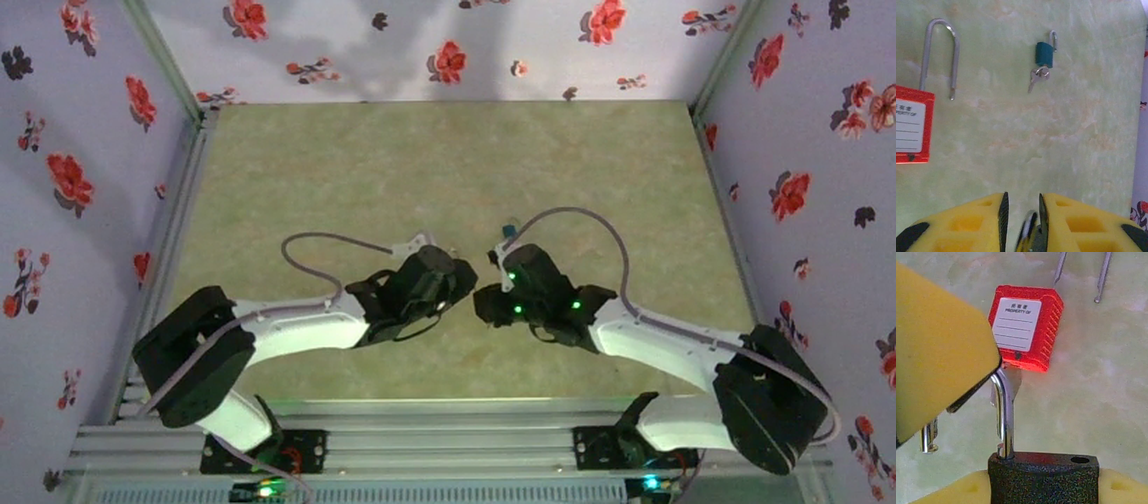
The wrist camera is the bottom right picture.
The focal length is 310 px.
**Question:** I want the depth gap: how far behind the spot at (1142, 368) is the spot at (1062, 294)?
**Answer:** about 1.1 inches

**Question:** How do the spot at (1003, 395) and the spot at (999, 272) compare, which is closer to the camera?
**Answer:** the spot at (1003, 395)

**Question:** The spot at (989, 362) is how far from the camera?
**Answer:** about 3.0 inches

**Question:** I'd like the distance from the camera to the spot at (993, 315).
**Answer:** about 7.1 inches

